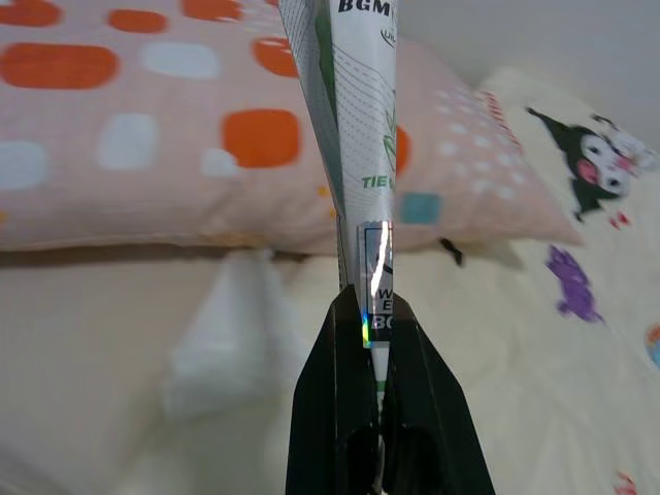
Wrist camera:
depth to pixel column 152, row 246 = 37.0 centimetres
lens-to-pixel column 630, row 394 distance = 45.9 centimetres
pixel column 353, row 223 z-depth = 7.4 centimetres
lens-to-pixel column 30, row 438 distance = 27.9 centimetres
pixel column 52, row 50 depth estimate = 29.6 centimetres
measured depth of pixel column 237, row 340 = 29.4 centimetres
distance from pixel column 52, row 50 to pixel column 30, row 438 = 28.1 centimetres
